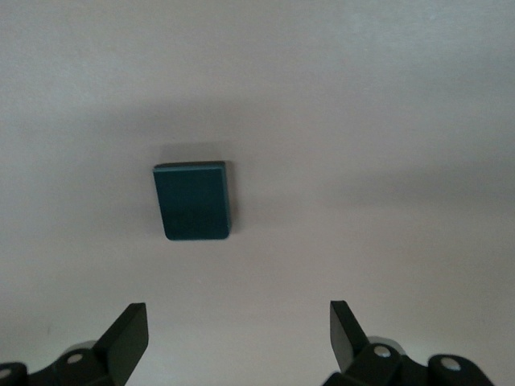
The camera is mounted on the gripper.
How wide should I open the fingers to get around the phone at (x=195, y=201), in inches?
2.8
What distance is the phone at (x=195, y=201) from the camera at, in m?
0.315
